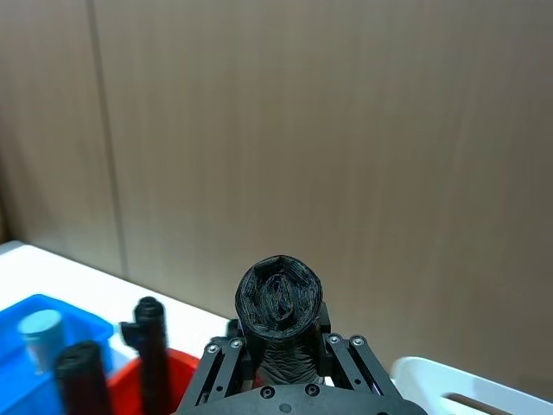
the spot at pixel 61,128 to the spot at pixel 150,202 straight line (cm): 24.5
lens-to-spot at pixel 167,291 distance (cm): 67.7
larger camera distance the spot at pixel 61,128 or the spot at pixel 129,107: spot at pixel 61,128
